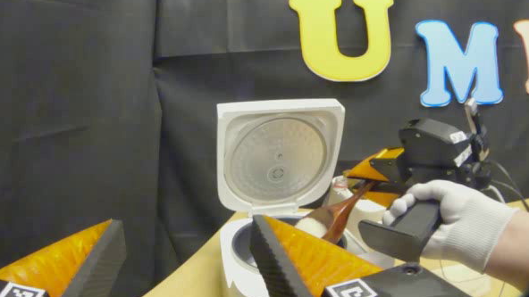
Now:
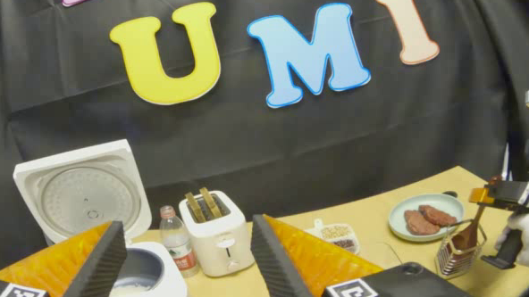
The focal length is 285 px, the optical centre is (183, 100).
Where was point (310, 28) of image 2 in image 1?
[466, 39]
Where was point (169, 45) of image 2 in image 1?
[346, 24]
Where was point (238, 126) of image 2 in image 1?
[390, 115]
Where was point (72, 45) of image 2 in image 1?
[244, 3]
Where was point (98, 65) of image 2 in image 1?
[267, 28]
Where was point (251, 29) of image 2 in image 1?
[419, 28]
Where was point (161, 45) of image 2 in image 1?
[338, 22]
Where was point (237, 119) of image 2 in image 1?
[390, 109]
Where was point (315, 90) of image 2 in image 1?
[461, 98]
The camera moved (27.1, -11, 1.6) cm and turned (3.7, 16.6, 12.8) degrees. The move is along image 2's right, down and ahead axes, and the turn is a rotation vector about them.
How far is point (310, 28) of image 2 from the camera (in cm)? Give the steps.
Same point in image 1: (466, 39)
Lens distortion: too large to triangulate
Depth by eye ~ 84.8 cm
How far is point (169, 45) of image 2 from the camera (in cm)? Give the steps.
Same point in image 1: (346, 24)
Lens distortion: too large to triangulate
Depth by eye ~ 94.4 cm
